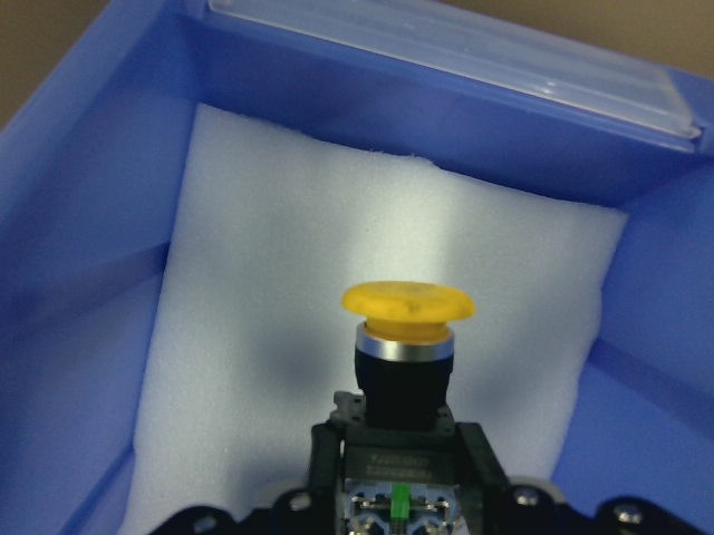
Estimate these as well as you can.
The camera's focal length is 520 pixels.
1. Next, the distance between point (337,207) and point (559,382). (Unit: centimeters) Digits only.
11.8
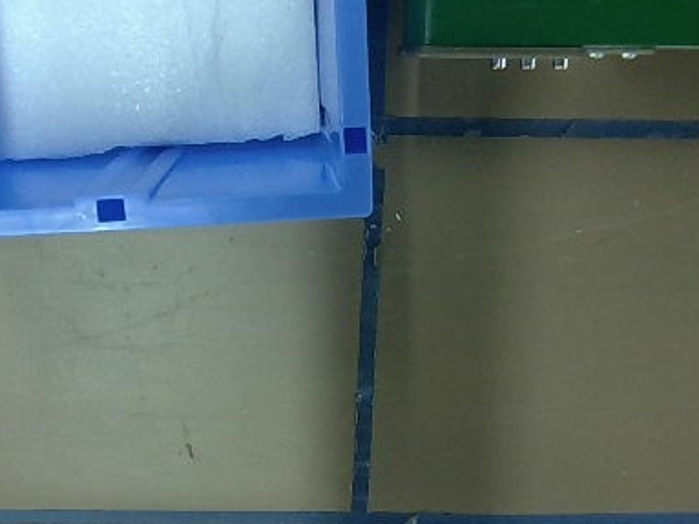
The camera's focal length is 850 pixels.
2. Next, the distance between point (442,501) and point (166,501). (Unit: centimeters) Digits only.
16.7
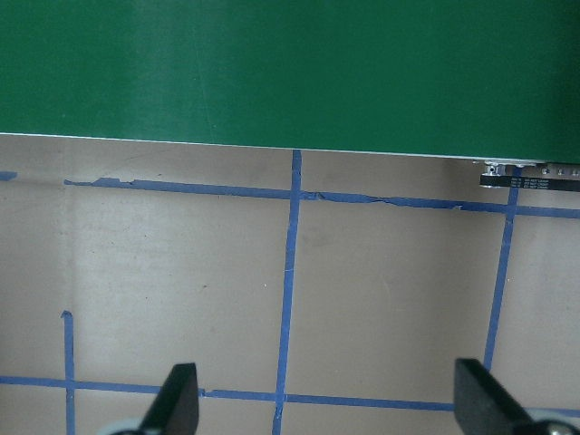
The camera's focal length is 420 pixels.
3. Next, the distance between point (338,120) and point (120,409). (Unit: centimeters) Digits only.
41.5
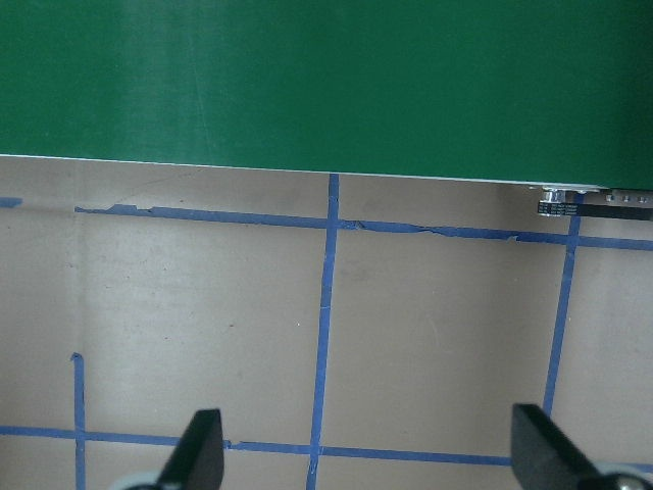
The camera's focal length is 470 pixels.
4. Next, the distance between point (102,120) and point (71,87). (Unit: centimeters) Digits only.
3.5
